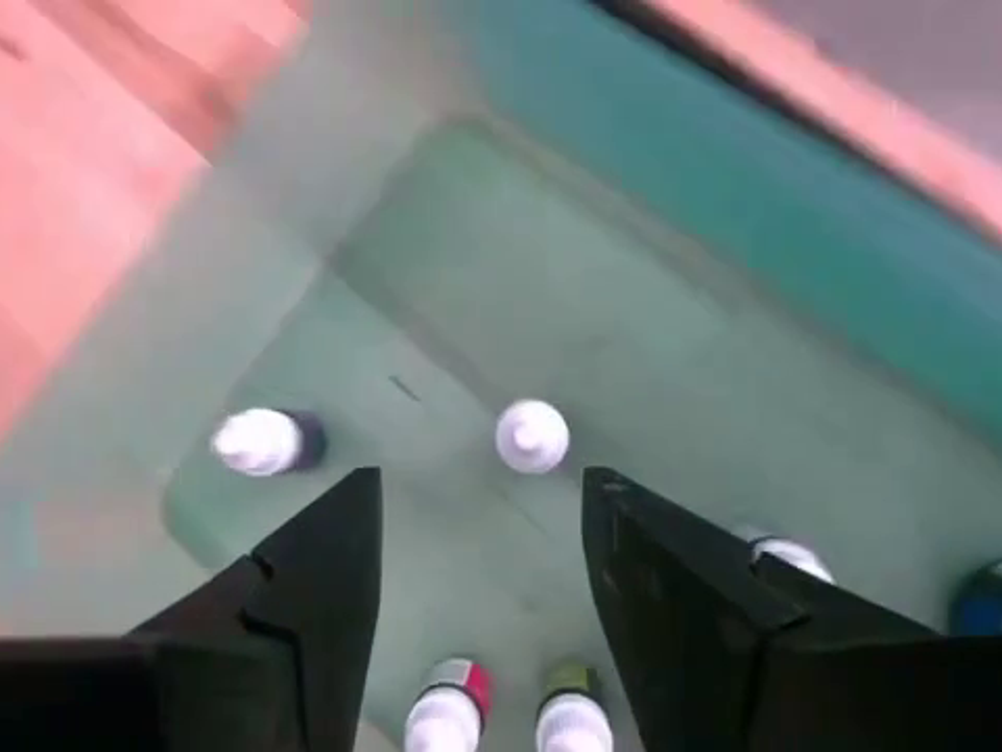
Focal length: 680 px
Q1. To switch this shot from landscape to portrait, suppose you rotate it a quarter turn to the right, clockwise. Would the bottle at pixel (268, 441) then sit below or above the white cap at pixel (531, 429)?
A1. above

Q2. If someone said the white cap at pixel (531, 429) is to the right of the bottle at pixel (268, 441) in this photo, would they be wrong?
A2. no

